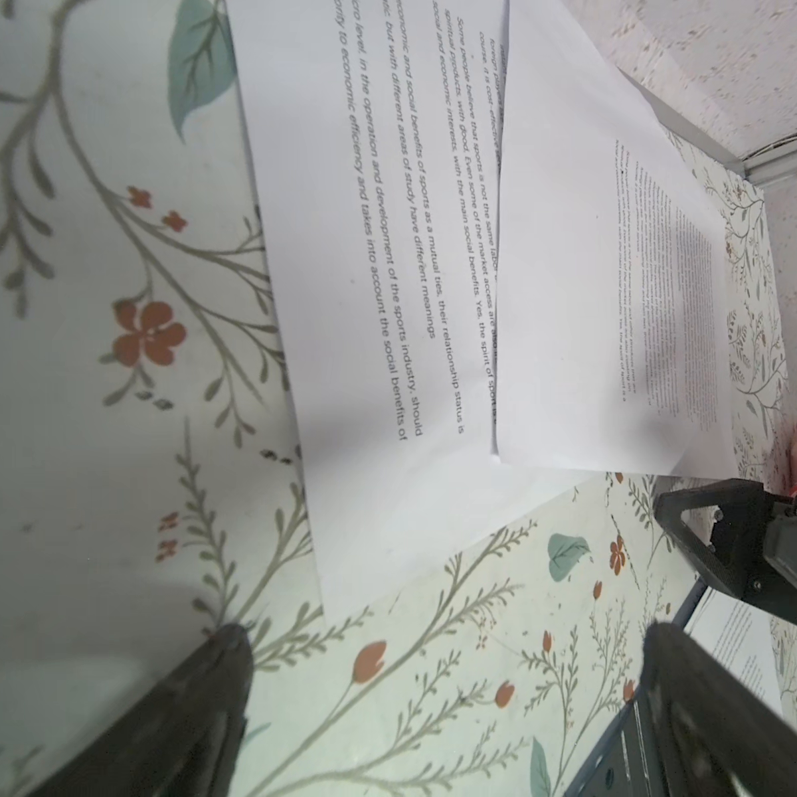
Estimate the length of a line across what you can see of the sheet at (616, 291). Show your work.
Real span: about 21.5 cm
Opposite edges: (615, 470), (619, 73)
Apparent span = sqrt((619 - 615)^2 + (470 - 73)^2) = 397 px
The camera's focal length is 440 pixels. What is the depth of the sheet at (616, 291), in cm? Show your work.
Distance = focal length * real span / apparent span = 440 * 21.5 / 397 = 23.8 cm
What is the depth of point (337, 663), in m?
0.11
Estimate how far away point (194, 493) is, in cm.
9.3
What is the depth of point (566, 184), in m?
0.21
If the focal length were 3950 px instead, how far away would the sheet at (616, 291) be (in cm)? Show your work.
Distance = focal length * real span / apparent span = 3950 * 21.5 / 397 = 213.9 cm
